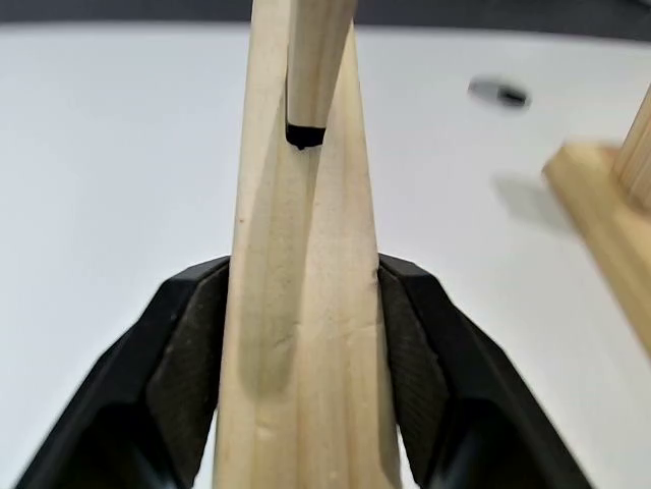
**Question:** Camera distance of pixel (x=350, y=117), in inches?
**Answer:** About 4.2 in

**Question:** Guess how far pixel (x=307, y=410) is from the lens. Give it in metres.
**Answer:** About 0.072 m

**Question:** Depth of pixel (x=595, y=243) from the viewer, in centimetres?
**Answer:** About 22.3 cm

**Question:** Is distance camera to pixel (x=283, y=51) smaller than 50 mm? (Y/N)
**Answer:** N

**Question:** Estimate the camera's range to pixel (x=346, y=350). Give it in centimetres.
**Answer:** About 7.8 cm

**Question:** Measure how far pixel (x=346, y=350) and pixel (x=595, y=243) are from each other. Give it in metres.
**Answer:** About 0.242 m

